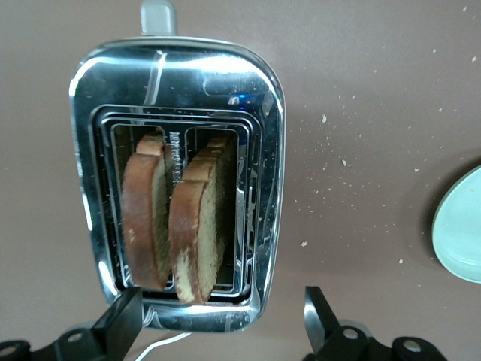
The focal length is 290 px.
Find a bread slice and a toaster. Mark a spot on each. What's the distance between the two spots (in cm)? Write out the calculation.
Bread slice: at (203, 203), depth ≈ 18.9 cm
Toaster: at (191, 88), depth ≈ 18.8 cm
Offset in the image plane ≈ 7.5 cm
Depth offset = 18.9 - 18.8 = 0.1 cm
Straight-line distance = √(offset in the image plane² + depth offset²) = √(7.5² + 0.1²) = 7.5 cm
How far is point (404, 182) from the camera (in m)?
0.40
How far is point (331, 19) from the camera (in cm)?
33.1
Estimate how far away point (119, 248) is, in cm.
23.7
